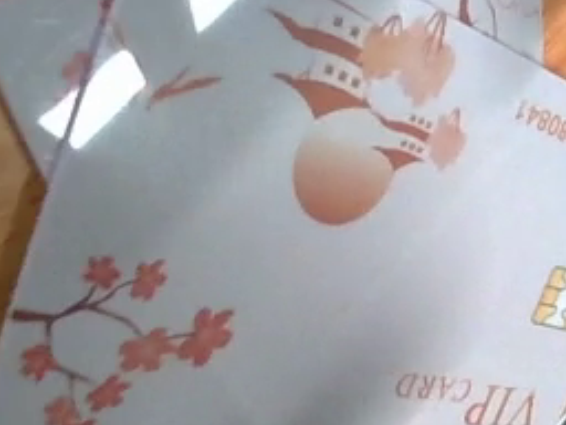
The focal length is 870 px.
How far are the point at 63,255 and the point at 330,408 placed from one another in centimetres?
3.8

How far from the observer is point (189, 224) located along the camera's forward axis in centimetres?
8.4

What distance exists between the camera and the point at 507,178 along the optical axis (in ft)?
0.343

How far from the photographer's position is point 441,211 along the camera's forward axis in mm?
100

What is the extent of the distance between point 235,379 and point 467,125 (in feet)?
0.126

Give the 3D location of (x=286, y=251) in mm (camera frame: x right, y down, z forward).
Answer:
(1, 4, 90)

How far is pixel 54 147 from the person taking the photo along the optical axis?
7.5 cm

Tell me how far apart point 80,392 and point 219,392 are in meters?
0.015

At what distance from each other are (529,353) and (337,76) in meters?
0.055

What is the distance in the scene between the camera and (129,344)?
0.085 meters

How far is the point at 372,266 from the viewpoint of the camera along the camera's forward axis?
9.7 cm

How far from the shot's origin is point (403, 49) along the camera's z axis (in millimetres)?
90

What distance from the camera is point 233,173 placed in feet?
0.277

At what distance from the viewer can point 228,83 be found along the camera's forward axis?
81 millimetres

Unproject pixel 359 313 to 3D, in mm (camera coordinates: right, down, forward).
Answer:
(9, 12, 99)

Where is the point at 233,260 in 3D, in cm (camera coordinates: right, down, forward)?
(-0.5, 0.5, 8.8)

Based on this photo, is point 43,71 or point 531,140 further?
point 531,140

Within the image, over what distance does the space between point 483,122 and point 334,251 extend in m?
0.024
